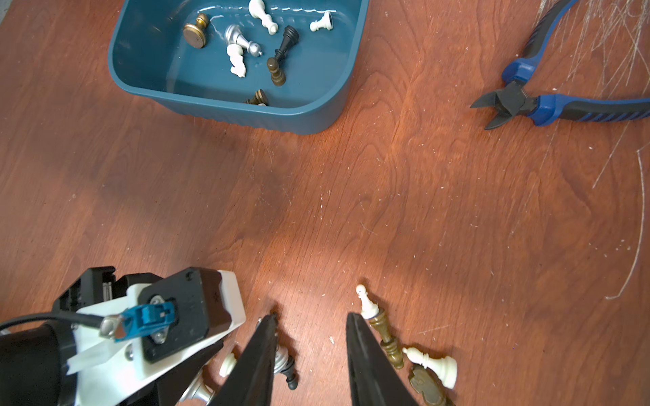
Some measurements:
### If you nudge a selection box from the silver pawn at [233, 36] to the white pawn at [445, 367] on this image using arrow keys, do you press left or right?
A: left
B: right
B

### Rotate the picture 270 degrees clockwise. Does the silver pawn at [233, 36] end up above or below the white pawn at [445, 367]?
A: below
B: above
A

